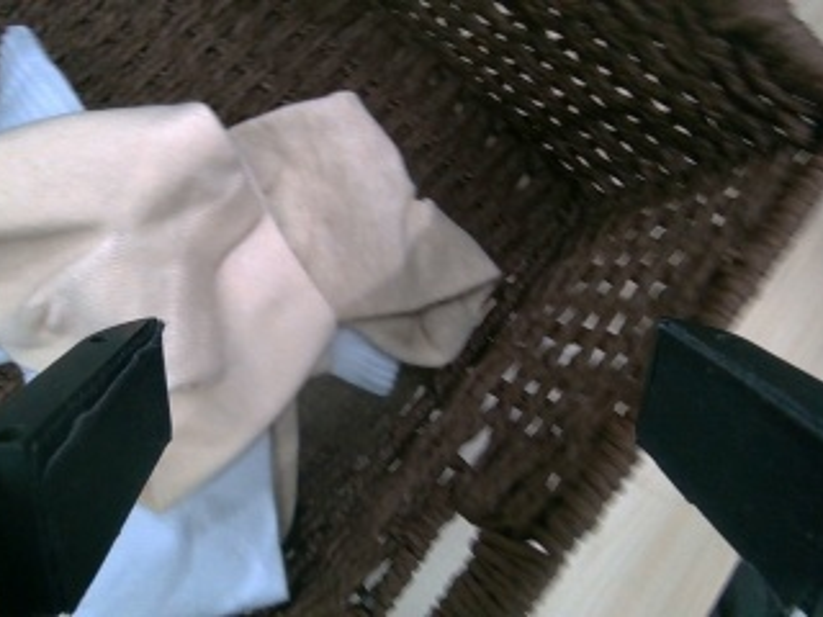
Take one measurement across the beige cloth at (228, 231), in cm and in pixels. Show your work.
Actual size ≈ 14.6 cm
Opposite edges: (3, 349), (393, 146)
Size in pixels = √((393 - 3)² + (349 - 146)²) = 440 px
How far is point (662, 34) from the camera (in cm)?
16.5
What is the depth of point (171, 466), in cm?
17.9
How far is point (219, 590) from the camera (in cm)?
18.8
